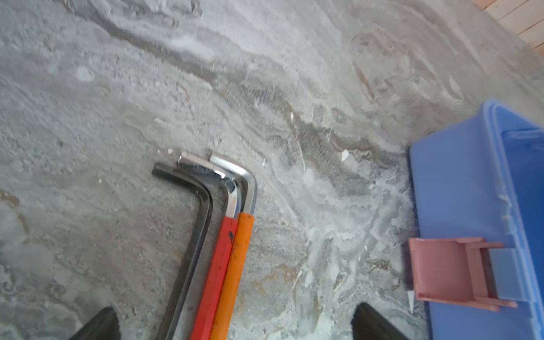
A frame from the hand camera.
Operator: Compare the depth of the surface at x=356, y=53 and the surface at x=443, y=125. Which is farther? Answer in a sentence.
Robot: The surface at x=443, y=125, it's more distant.
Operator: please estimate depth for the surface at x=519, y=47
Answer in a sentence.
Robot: It's roughly 0.570 m from the lens.
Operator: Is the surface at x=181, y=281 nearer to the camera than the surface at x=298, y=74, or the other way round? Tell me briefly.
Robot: The surface at x=181, y=281, by the look of it.
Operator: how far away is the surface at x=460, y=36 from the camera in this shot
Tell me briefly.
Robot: Maybe 0.450 m.
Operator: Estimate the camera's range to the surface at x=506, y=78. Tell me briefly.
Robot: 0.494 m from the camera.
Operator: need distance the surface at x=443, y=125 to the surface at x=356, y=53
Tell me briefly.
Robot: Roughly 0.146 m in a straight line.
